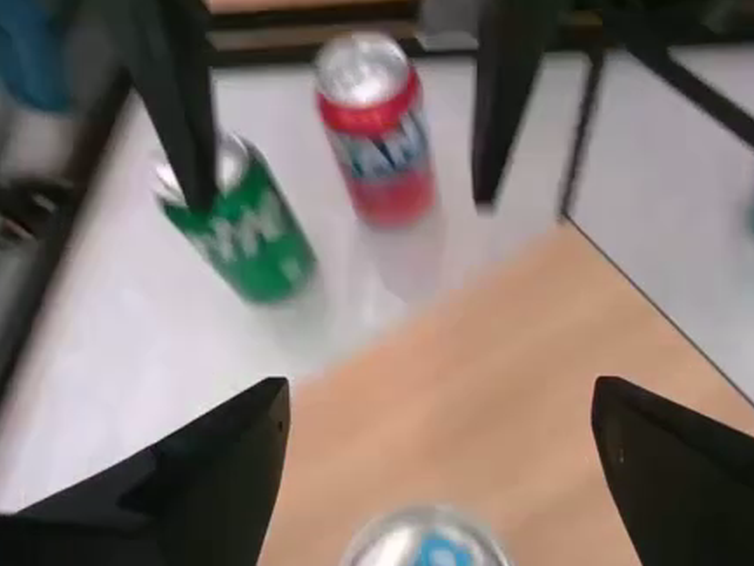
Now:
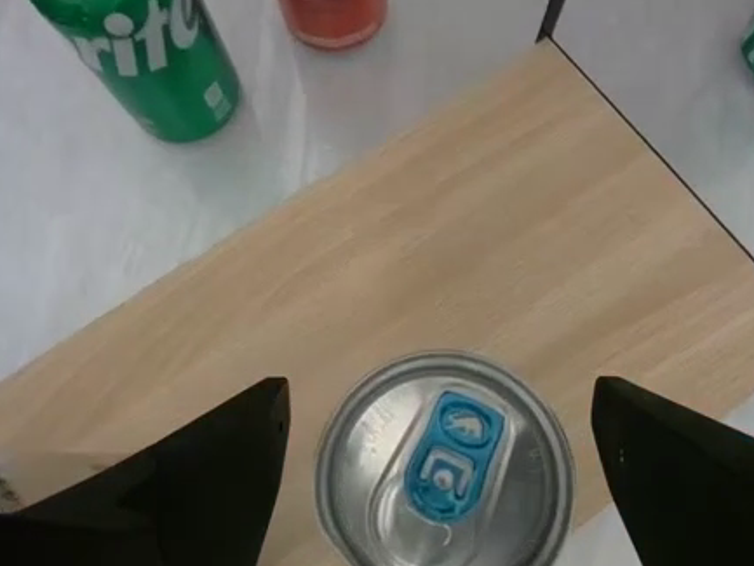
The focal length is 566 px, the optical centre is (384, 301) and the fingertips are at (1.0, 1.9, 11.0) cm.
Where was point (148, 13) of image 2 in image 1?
[244, 220]
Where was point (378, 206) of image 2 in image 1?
[422, 364]
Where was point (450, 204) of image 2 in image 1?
[482, 364]
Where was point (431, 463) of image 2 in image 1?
out of view
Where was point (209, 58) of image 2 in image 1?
[290, 243]
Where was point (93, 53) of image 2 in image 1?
[204, 248]
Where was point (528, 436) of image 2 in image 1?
out of view
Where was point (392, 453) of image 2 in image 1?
out of view
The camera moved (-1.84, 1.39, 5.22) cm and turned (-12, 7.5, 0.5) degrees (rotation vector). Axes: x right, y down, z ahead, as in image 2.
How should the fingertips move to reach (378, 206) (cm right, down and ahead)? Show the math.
Same point in image 1: (422, 364)
Lens distortion: small
Corrected for the turn = (422, 364) rotated by (12, -7.5, -0.5) degrees = (348, 245)
Disparity in y = 245 - 206 = 39 px
Pixels from centre = 245 - 301 = -56 px
Depth = (focal length * move down - pixels from centre * move ahead) / disparity = (566 * 1.39 - (-56) * 5.22) / 39 = (786.74 - (-292.32)) / 39 = 1079.06 / 39 = 27.7 cm
Right of the camera = (x - centre x) * depth / focal length = (378 - 384) * 27.7 / 566 = -0.3 cm
Down from the camera = (y - centre y) * depth / focal length = (206 - 301) * 27.7 / 566 = -4.6 cm
Offset = (right, down, depth) - fingertips = (-0.3, -4.6, 27.7) - (1.0, 1.9, 11.0) = (-1.3, -6.5, 16.7) cm
Between the fingers? no
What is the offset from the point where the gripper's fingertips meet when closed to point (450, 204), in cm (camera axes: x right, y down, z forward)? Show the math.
Same point in image 1: (482, 364)
Lens distortion: small
Corrected for the turn = (482, 364) rotated by (12, -7.5, -0.5) degrees = (407, 244)
Disparity in x = 407 - 450 = -43 px
Pixels from centre = 407 - 384 = 23 px
Depth = (focal length * move right - pixels from centre * move ahead) / disparity = (566 * (-1.84) - 23 * 5.22) / (-43) = (-1041.44 - 120.06) / (-43) = -1161.5 / (-43) = 27.0 cm
Right of the camera = (x - centre x) * depth / focal length = (450 - 384) * 27.0 / 566 = 3.1 cm
Down from the camera = (y - centre y) * depth / focal length = (204 - 301) * 27.0 / 566 = -4.6 cm
Offset = (right, down, depth) - fingertips = (3.1, -4.6, 27.0) - (1.0, 1.9, 11.0) = (2.1, -6.5, 16.0) cm
Between the fingers? no
